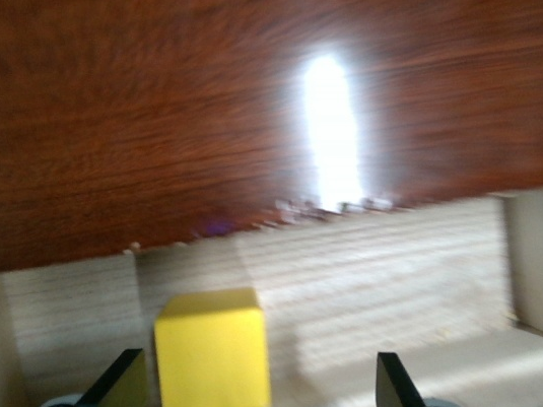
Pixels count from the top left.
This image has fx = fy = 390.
Query: Measure the straight-line distance from the yellow block located at x=212, y=354 to the spot at pixel x=141, y=34. (Unit: m) Round it.
Result: Approx. 0.13 m.
Query: From this vantage point, how far off is the yellow block located at x=212, y=354 (m)? Round it.
Result: Approx. 0.17 m.
Query: What's the camera's distance to the spot at pixel x=307, y=84 (m)? Round it.
Result: Approx. 0.14 m.
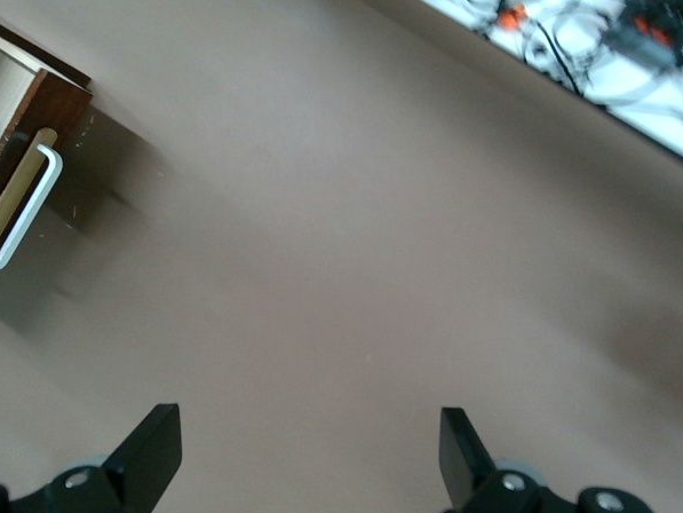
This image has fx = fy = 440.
Query: Measure the straight-line distance from the spot at pixel x=648, y=424 to the spot at pixel x=285, y=434. (Unit: m) Round it.
Result: Approx. 0.49 m.
Query: From this vantage point, how far off is the handle located at x=28, y=218 (m)? Round it.
Result: Approx. 0.54 m.
Query: What's the camera's distance to the spot at pixel x=69, y=500 (m)? Round it.
Result: Approx. 0.10 m.
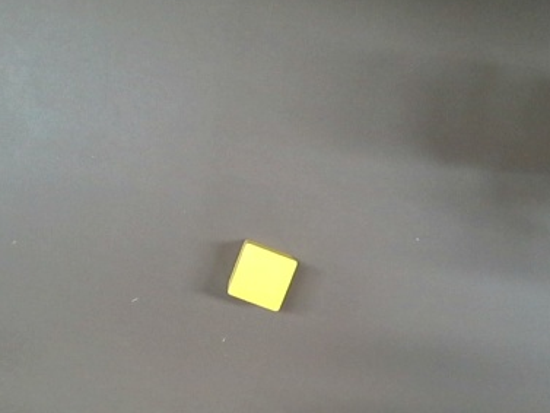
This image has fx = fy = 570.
Query: Measure the straight-line distance from the block located at x=261, y=278 to the spot at pixel x=474, y=371. (Unit: m) Round it.
Result: Approx. 0.25 m.
Query: From this vantage point, how far off is the spot at pixel x=190, y=264 (m)? Round it.
Result: Approx. 0.55 m.
Query: What's the camera's distance to the block located at x=261, y=278 (m)? Round it.
Result: Approx. 0.51 m.
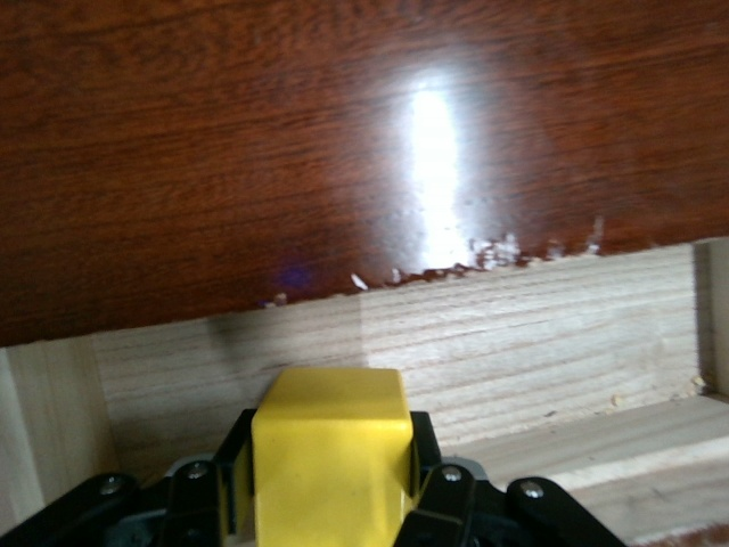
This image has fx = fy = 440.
Query: Measure the straight-line distance from the yellow block located at x=330, y=450 to the tray floor located at x=534, y=342. (Unit: m) Round it.
Result: Approx. 0.13 m.
Query: From this vantage point, how far off is the yellow block located at x=330, y=450 (m)? Round it.
Result: Approx. 0.13 m.
Query: What's the camera's distance to the tray floor located at x=534, y=342 (m)? Round it.
Result: Approx. 0.21 m.
